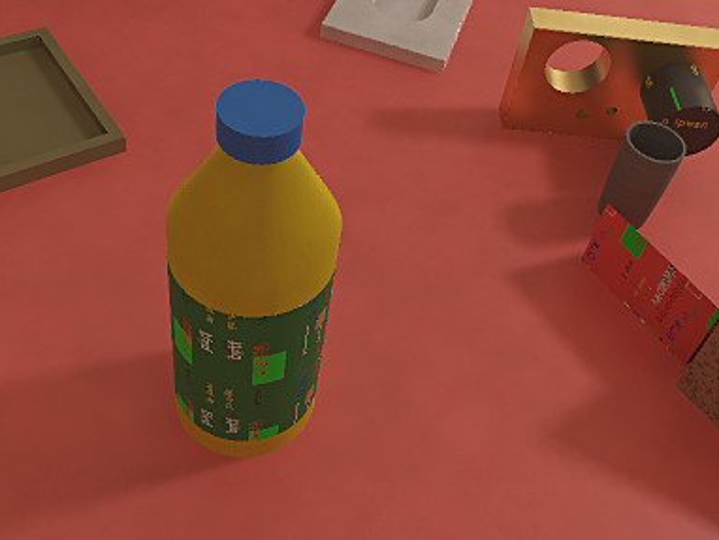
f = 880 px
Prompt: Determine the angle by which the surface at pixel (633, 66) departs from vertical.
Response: 0 degrees

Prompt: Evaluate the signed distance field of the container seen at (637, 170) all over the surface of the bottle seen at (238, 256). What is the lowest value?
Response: 218 mm

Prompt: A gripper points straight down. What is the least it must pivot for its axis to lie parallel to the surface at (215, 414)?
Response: 0 degrees

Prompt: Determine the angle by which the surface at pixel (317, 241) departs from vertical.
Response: 29 degrees

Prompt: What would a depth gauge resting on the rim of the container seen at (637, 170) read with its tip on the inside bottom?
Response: 58 mm

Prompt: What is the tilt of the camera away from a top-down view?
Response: 40 degrees

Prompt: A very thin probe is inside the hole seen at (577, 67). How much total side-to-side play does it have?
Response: 42 mm

